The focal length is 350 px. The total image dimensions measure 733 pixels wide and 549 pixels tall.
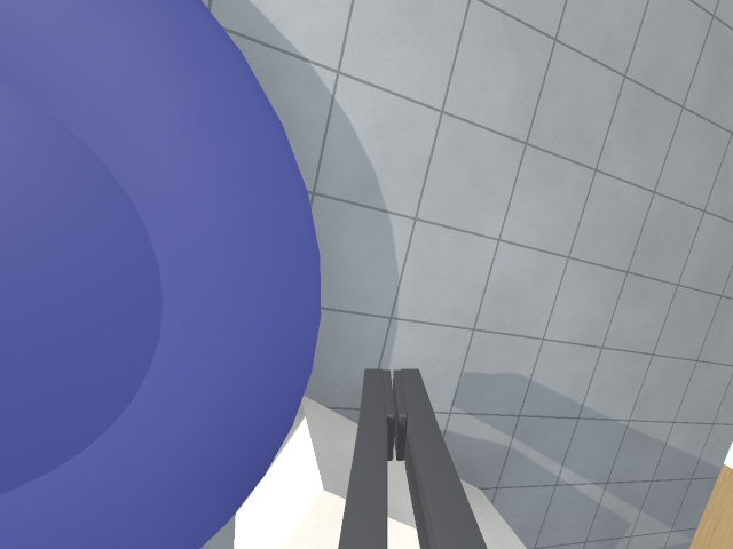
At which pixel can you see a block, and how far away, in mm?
(318,487), 99 mm

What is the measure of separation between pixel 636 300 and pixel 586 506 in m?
0.133

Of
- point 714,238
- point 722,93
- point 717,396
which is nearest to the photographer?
point 722,93

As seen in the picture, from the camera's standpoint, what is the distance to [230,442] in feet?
0.411

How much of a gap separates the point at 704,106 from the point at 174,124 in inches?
9.77

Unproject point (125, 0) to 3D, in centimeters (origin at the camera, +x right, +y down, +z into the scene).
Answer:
(-6.3, -7.1, 9.2)

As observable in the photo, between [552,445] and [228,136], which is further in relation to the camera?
[552,445]

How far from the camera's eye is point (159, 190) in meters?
0.110

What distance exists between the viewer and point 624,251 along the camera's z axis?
18.6cm

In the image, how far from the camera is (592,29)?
0.503 feet

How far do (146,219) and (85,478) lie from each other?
0.092 metres

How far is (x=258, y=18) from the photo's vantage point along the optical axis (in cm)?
11.5

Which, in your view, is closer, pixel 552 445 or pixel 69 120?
pixel 69 120

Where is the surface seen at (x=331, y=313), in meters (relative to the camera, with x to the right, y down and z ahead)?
(-0.014, 0.016, 0.143)

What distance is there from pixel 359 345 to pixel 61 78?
128mm

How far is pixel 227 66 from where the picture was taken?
99 millimetres

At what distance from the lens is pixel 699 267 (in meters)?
0.207

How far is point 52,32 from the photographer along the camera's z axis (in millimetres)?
93
